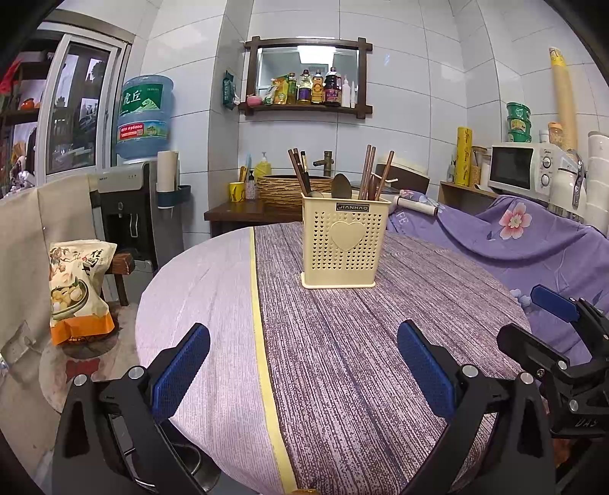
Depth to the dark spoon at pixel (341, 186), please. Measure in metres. About 0.391 m from the camera.
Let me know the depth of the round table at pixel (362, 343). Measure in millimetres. It's 272 mm away.
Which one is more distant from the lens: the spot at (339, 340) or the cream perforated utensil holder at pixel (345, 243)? The cream perforated utensil holder at pixel (345, 243) lies farther out.
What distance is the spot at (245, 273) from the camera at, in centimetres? 43.8 cm.
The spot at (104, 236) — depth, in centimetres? Maybe 79.5 cm.
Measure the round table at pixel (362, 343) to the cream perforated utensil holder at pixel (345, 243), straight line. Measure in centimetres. Roughly 16.2 cm.
